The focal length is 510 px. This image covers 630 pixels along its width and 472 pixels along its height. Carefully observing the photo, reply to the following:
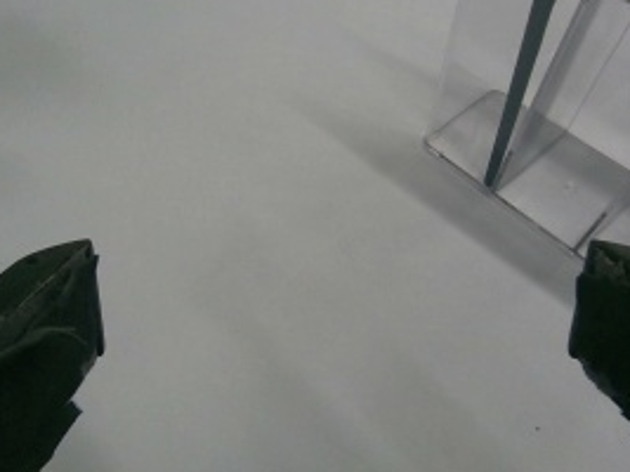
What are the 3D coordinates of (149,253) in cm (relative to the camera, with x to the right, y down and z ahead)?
(-7.2, 0.8, 21.9)

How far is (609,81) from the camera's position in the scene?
0.169m

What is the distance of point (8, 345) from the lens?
0.207 ft

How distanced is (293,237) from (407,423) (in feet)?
0.289

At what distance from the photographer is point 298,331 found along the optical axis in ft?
0.657

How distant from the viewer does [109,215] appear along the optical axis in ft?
0.752

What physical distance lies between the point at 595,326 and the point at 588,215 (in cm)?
16.0

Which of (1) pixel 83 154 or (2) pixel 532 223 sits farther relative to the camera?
(1) pixel 83 154

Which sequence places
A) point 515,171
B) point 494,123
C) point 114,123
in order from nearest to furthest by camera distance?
point 494,123 < point 515,171 < point 114,123

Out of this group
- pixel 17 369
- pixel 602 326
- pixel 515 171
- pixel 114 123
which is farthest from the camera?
pixel 114 123

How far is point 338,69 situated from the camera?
0.923 ft

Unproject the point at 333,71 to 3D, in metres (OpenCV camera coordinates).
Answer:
(0.010, -0.089, 0.280)

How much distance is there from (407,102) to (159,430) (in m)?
0.194

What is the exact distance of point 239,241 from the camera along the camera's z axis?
0.728ft

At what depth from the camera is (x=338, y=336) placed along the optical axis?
20.0 centimetres

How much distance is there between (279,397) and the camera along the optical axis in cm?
18.6

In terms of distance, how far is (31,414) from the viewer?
0.220ft

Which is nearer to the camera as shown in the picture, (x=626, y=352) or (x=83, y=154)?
(x=626, y=352)

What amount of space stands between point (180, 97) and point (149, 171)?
0.165 feet

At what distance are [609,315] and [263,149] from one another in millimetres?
190

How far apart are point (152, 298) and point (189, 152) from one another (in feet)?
0.260

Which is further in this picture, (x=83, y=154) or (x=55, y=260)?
(x=83, y=154)

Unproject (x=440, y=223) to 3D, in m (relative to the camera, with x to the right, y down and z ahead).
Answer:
(0.054, -0.006, 0.228)
